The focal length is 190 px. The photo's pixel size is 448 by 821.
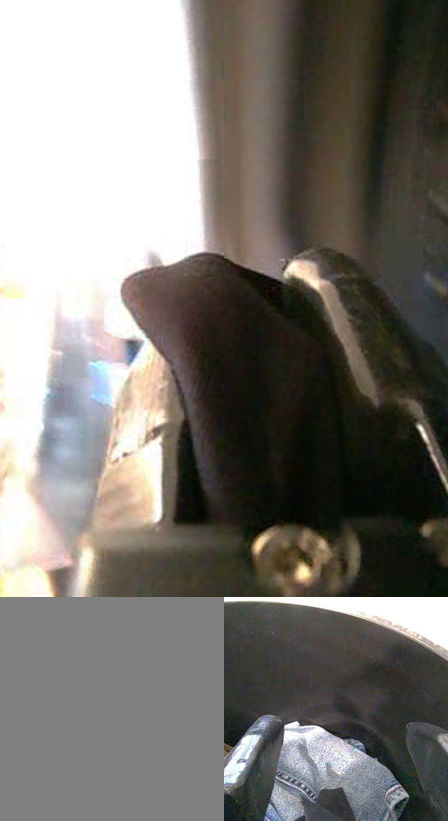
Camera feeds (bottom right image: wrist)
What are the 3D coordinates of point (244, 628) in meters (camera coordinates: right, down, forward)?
(-0.077, -0.069, 0.155)

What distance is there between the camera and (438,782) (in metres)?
0.074

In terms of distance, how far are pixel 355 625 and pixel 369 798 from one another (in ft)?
0.636

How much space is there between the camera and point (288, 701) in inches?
9.33

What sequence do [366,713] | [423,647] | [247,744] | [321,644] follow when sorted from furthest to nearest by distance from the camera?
[366,713]
[321,644]
[423,647]
[247,744]

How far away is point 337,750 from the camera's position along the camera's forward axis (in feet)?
0.830

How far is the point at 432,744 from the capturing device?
0.076 metres

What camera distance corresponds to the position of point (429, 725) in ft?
0.297

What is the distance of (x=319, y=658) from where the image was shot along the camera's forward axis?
18.6 cm

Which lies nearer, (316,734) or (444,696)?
(444,696)

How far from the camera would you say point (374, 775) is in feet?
0.775

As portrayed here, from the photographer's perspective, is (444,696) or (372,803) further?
(372,803)

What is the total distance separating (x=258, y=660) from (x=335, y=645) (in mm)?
80

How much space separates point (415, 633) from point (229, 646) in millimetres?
154

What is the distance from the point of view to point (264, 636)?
0.165m

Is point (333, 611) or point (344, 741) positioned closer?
point (333, 611)

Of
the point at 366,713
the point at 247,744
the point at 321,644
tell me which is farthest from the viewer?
the point at 366,713

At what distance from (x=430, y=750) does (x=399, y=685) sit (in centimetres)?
9.8

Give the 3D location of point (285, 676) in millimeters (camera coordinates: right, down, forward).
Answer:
(-57, -36, 206)

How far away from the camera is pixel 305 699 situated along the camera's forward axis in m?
0.236

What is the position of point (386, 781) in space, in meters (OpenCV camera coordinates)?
(0.061, 0.088, 0.230)

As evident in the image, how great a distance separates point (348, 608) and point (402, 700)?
0.093 meters

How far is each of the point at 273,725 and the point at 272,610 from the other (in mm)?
109
